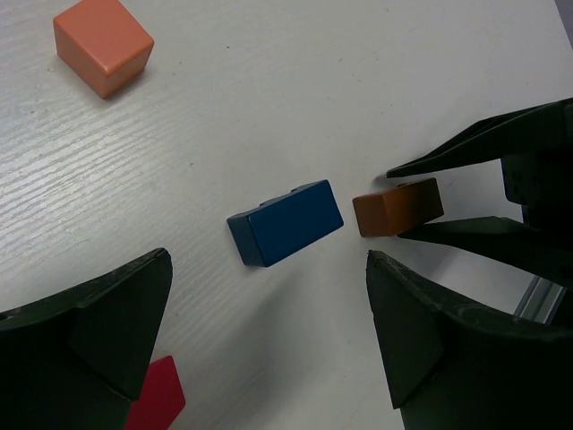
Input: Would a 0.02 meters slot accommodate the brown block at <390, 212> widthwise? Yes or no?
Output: No.
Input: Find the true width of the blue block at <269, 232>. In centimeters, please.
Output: 3.1
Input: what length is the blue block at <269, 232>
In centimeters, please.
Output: 6.3
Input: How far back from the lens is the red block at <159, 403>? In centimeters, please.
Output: 16.7
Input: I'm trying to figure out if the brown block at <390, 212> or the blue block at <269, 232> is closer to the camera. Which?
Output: blue block
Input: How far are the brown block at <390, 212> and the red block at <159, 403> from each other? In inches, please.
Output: 6.9
